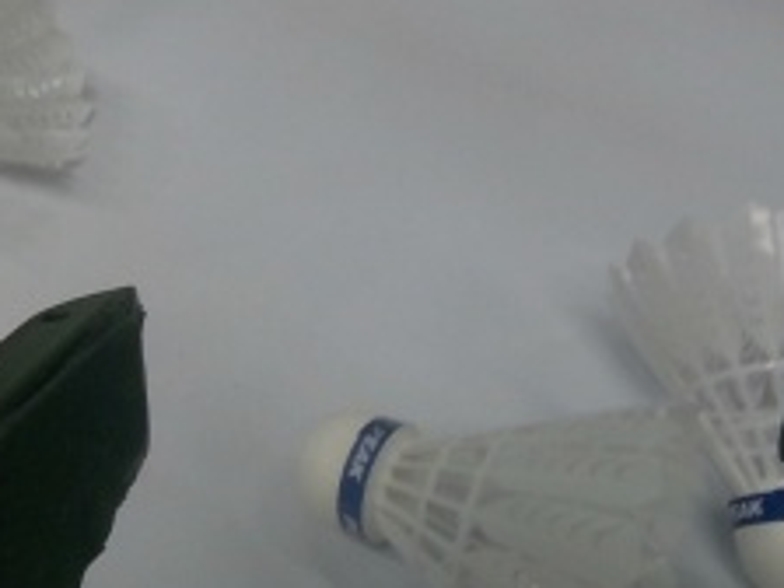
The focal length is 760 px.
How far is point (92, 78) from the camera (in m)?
0.28
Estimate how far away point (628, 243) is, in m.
0.24
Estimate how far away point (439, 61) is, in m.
0.30
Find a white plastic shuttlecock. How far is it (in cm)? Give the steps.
Pixel: (715, 288)
Endpoints: (736, 552), (747, 209)
Size in the image = √((747 - 736)² + (552 - 209)²) = 343 px
Actual size ≈ 7.4 cm
Depth = focal length · actual size / size in the image = 760 · 7.4 / 343 = 16.4 cm
